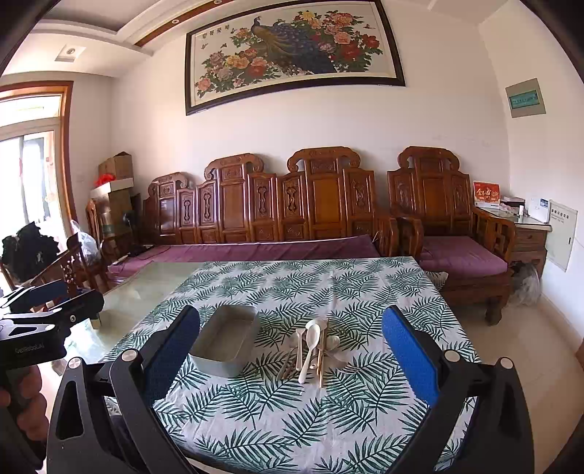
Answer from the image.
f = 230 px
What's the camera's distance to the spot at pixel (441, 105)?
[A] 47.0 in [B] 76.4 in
A
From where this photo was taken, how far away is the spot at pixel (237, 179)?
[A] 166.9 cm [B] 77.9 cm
A
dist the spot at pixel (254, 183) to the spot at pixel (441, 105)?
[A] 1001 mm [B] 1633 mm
B
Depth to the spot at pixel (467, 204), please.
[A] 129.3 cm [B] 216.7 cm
A
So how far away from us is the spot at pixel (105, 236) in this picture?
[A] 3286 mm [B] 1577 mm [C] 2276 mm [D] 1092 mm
B
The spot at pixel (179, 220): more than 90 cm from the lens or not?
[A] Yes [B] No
A
